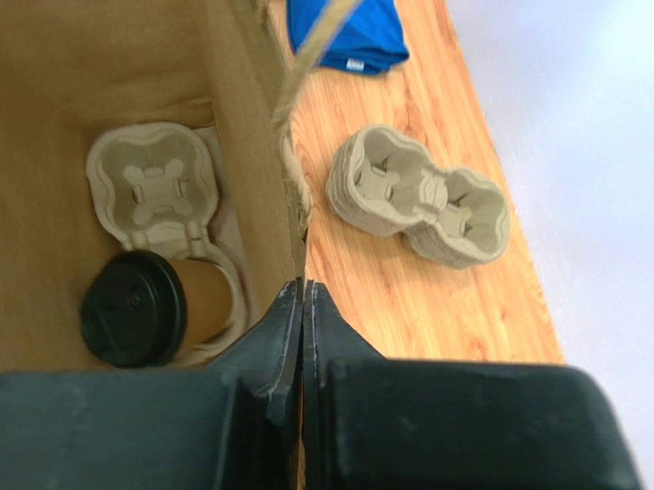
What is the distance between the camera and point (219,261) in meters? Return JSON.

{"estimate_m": 0.382}

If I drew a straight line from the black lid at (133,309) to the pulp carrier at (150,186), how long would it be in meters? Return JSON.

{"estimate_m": 0.137}

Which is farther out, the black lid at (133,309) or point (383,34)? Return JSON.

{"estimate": "point (383,34)"}

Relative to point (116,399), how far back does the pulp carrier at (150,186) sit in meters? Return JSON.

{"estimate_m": 0.342}

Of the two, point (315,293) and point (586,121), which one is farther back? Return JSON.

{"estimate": "point (586,121)"}

